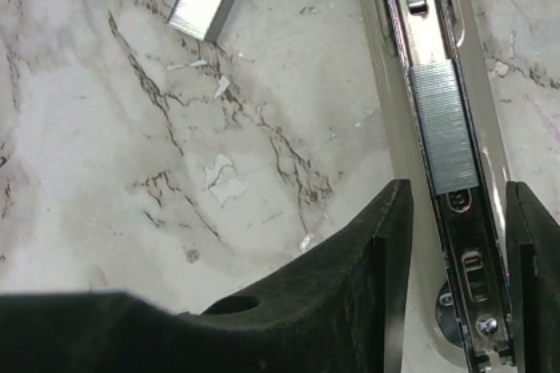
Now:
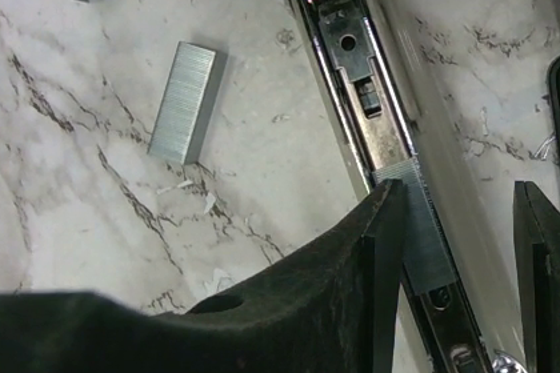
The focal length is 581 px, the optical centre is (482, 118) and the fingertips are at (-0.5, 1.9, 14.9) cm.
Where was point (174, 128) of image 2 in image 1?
[198, 3]
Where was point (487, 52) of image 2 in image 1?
out of view
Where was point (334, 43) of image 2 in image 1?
out of view
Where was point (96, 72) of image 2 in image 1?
out of view
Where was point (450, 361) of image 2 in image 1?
[460, 264]
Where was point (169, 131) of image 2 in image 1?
[193, 5]
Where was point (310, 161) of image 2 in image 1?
[333, 58]
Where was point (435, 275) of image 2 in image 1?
[458, 177]
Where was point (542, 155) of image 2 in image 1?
out of view
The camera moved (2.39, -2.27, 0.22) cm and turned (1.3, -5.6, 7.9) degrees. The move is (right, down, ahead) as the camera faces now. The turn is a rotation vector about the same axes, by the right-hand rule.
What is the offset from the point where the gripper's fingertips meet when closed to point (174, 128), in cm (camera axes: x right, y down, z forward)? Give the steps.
Same point in image 1: (198, 3)
Lens distortion: small
Corrected for the turn = (198, 3) rotated by (-1.3, 5.6, -7.9) degrees = (255, 56)
Parallax in x = 255 - 174 = 81 px
Pixels from centre = 255 - 482 = -227 px
Depth = (focal length × move right - pixels from centre × move ahead) / parallax = (581 × 2.39 - (-227) × 0.22) / 81 = (1388.59 - (-49.94)) / 81 = 1438.53 / 81 = 17.8 cm
Right of the camera = (x - centre x) × depth / focal length = (174 - 482) × 17.8 / 581 = -9.4 cm
Down from the camera = (y - centre y) × depth / focal length = (128 - 118) × 17.8 / 581 = 0.3 cm
From the fingertips = (right, down, depth) - fingertips = (-9.4, 0.3, 17.8) - (-0.5, 1.9, 14.9) = (-8.9, -1.6, 2.9) cm
Between the fingers? no
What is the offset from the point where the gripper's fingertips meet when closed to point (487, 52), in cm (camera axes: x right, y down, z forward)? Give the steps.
Same point in image 1: out of view, so can't triangulate
Estimated depth ≈ 18.1 cm
Right of the camera = (x - centre x) × depth / focal length = (487 - 482) × 18.1 / 581 = 0.2 cm
Down from the camera = (y - centre y) × depth / focal length = (52 - 118) × 18.1 / 581 = -2.1 cm
From the fingertips = (right, down, depth) - fingertips = (0.2, -2.1, 18.1) - (-0.5, 1.9, 14.9) = (0.7, -4.0, 3.2) cm
Between the fingers? no
